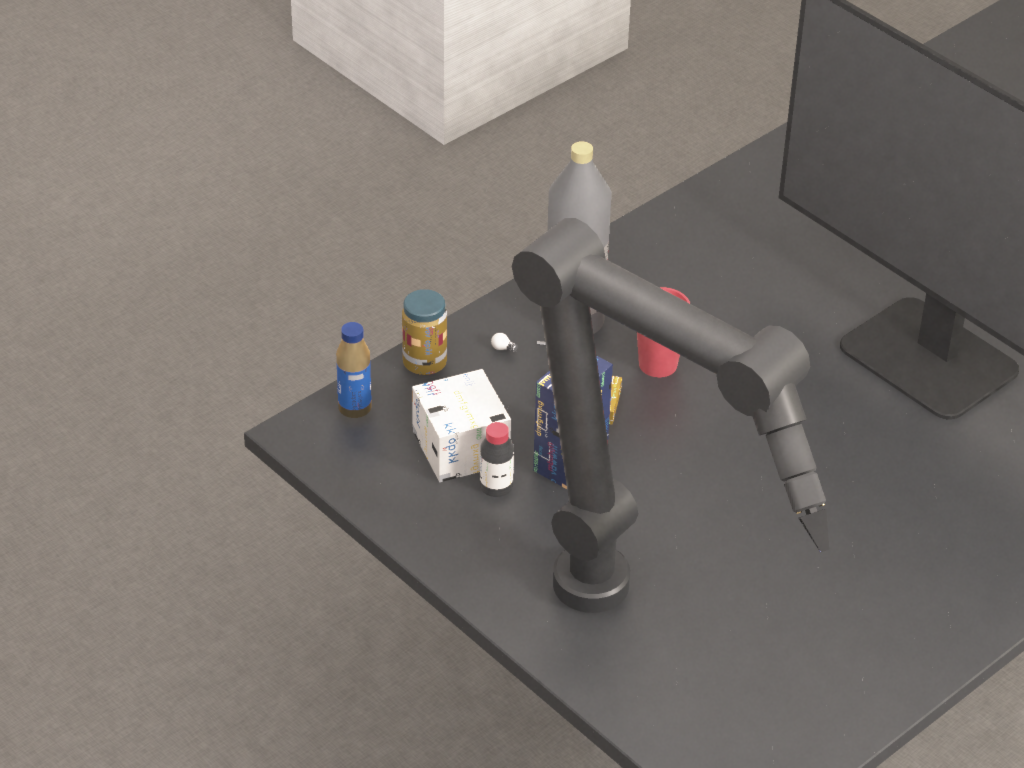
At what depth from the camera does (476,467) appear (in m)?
3.34

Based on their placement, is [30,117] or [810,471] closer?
[810,471]

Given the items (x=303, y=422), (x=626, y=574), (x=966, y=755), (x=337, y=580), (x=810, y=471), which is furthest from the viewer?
(x=337, y=580)

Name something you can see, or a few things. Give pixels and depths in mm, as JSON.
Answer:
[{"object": "jar", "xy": [424, 332], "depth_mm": 3428}, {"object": "box", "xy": [455, 421], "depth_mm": 3296}]

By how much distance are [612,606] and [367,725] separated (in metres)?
0.85

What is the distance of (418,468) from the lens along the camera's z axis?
131.92 inches

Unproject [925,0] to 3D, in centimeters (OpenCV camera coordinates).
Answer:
(91.8, -85.2, 543.9)

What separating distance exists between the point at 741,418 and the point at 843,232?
12.93 inches

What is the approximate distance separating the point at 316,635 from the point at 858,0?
2183mm

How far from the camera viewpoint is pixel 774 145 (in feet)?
12.81

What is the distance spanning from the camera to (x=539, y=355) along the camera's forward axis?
11.568 ft

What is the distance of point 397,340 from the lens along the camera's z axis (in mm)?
4569

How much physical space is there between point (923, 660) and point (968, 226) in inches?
24.31

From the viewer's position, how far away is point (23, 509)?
13.871 ft

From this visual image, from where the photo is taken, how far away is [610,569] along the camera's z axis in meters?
3.15

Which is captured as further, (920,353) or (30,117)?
(30,117)

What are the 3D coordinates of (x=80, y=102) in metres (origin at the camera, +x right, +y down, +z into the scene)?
(-0.899, -0.586, 5.101)

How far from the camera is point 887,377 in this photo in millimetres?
3490
